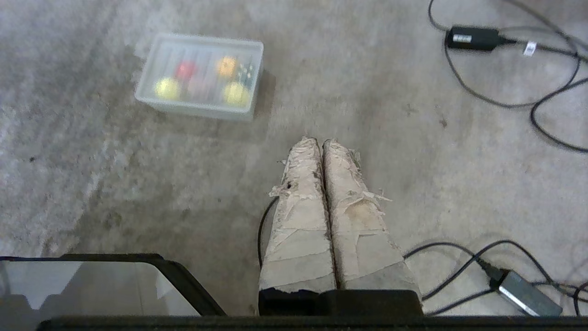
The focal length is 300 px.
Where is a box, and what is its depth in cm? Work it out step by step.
Location: (202, 40)
Endpoints: (143, 70), (259, 82)
Apparent size = sqrt((259 - 143)^2 + (82 - 70)^2) = 117 px
Actual size: about 27.6 cm
Distance from the camera = focal length * actual size / apparent size = 300 * 27.6 / 117 = 70.8 cm
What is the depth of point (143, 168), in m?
0.69
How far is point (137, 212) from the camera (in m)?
0.66
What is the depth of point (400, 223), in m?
0.63
